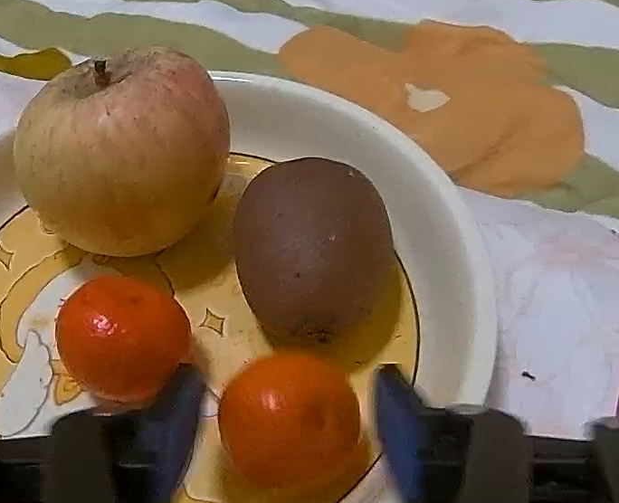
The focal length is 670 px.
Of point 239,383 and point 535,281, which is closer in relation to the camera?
point 239,383

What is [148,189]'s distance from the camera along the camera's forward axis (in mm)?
199

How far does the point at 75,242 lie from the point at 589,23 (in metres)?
0.575

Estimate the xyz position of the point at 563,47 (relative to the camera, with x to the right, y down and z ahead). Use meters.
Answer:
(0.246, -0.193, 0.598)

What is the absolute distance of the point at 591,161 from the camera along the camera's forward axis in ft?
1.710

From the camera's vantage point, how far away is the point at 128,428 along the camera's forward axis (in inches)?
4.04

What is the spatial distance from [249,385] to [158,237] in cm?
6.5

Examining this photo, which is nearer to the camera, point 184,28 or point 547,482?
point 547,482

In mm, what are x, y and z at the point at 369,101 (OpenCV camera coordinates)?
(53, -129, 576)

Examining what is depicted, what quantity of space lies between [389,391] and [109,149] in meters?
0.116

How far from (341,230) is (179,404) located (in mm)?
96

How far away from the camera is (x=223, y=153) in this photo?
0.718 feet

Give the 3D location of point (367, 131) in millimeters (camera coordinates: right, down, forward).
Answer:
(21, -43, 239)

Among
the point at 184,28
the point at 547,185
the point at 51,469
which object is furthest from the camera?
the point at 184,28

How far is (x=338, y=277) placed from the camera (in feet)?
0.637

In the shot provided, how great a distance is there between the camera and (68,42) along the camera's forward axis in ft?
2.211

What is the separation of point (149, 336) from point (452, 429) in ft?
0.337

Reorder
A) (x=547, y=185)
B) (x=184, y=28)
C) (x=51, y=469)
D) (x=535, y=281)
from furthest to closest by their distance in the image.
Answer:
(x=184, y=28)
(x=547, y=185)
(x=535, y=281)
(x=51, y=469)

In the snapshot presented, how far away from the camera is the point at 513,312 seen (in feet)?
0.743

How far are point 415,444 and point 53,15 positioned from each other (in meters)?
0.754

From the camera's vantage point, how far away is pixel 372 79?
596mm

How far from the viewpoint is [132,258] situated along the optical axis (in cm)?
23.7

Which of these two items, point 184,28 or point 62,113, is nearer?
point 62,113
